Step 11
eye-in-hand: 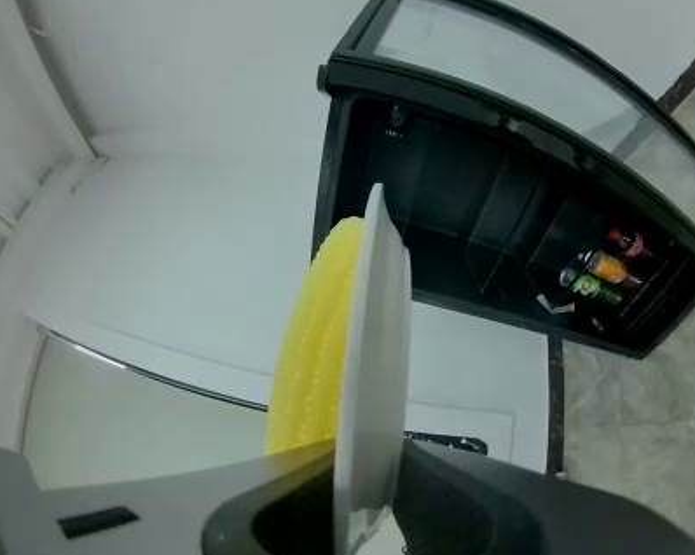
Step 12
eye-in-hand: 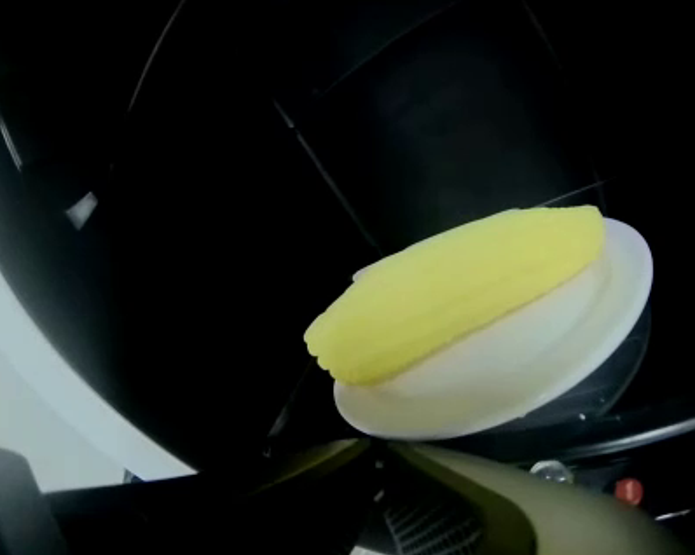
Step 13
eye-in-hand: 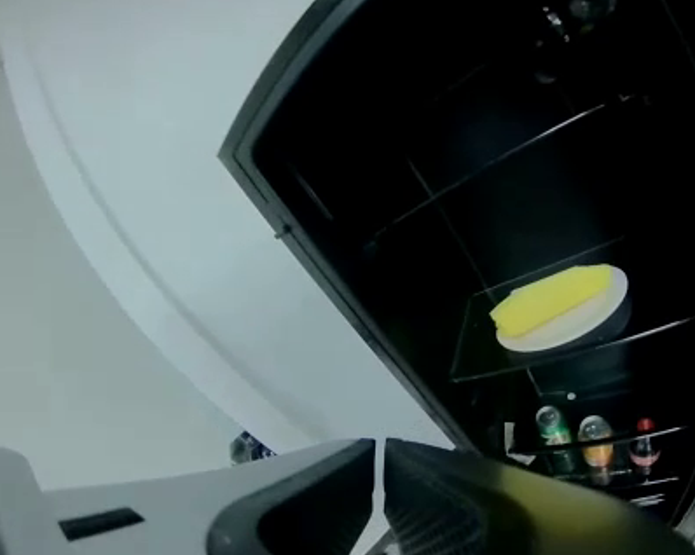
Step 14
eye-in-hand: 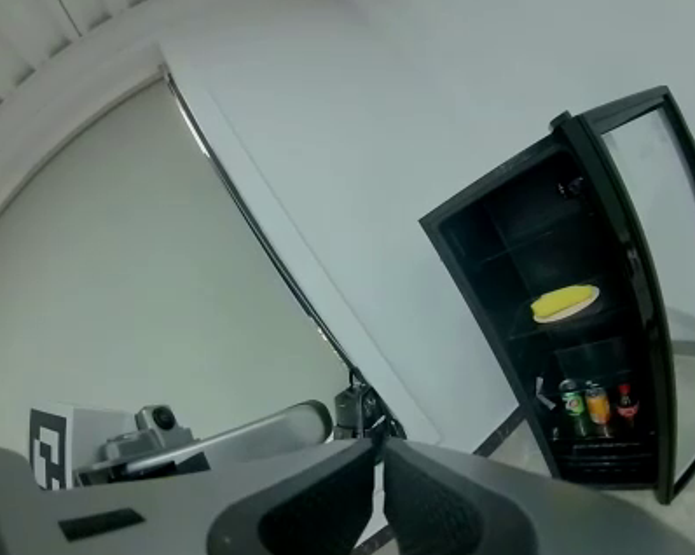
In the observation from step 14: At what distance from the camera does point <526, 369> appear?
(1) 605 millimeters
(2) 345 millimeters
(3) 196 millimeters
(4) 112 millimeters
1

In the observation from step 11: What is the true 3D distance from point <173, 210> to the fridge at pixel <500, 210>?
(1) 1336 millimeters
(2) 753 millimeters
1

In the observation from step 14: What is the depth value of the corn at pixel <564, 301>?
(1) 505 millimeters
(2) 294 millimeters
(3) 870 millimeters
1

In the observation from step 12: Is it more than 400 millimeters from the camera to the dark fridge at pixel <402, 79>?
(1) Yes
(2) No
2

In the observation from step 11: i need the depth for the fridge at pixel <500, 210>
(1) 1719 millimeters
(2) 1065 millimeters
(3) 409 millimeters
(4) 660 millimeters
4

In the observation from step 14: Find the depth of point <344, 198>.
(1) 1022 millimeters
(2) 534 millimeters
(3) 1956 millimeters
1

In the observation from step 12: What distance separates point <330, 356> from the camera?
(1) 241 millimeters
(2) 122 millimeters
2

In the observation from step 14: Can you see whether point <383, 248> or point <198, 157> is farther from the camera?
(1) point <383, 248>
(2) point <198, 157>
2

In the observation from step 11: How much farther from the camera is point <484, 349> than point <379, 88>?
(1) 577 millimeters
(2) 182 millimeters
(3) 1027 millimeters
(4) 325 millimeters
1

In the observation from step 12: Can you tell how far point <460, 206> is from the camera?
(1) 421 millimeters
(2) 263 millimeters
2

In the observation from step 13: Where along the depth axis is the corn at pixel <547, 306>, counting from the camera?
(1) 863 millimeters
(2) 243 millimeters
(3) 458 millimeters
2

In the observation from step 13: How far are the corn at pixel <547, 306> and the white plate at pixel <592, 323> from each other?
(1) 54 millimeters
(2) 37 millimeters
1

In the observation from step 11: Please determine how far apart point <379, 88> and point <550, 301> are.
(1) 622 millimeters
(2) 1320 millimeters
1

